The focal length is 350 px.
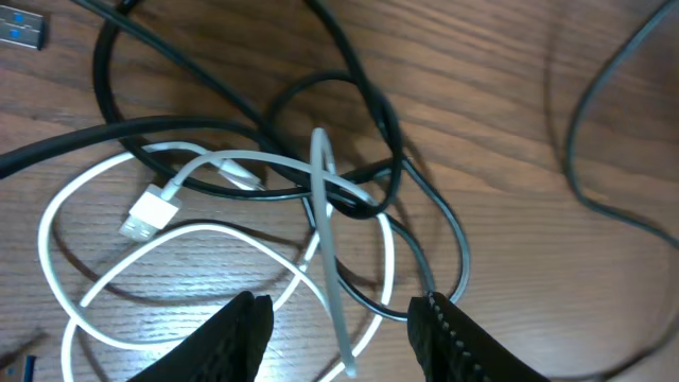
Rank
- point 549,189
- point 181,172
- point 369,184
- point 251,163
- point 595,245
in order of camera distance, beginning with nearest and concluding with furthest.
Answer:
point 181,172, point 251,163, point 369,184, point 549,189, point 595,245

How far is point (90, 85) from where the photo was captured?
131mm

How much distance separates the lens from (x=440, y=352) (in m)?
0.085

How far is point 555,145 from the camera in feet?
0.728

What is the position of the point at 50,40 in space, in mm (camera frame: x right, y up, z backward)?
(-107, 55, -125)

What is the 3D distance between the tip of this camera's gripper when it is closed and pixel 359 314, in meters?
0.098

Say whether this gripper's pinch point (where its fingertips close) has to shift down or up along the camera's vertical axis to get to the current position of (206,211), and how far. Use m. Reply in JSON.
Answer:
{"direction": "up", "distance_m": 0.025}

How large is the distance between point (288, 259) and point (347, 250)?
0.102 ft

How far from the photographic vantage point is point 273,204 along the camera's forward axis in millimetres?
162

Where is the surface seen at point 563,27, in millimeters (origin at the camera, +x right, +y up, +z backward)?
(138, 102, -212)

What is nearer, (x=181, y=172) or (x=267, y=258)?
(x=181, y=172)

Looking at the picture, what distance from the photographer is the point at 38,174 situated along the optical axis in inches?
5.07

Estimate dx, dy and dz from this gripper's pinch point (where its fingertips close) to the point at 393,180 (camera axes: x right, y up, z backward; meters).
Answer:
(0.025, 0.039, -0.068)

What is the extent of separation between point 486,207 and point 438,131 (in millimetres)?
58

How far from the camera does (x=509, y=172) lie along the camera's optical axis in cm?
21.1

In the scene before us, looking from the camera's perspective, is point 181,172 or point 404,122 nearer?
point 181,172

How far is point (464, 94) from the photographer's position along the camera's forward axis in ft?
0.630

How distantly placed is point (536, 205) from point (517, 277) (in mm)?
49

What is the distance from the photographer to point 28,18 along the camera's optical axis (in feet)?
0.398

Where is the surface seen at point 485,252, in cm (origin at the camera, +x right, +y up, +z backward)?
(8.9, -3.8, -21.3)

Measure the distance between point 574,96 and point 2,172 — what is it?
0.298 metres

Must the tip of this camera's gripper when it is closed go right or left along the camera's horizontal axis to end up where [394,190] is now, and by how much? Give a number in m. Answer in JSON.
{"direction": "right", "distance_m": 0.025}

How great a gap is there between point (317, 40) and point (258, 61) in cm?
3.0

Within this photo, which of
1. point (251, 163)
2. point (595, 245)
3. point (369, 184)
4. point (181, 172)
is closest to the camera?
point (181, 172)

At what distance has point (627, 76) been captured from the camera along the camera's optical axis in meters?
0.238

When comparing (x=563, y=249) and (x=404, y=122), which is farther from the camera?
(x=563, y=249)

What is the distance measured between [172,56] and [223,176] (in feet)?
0.172
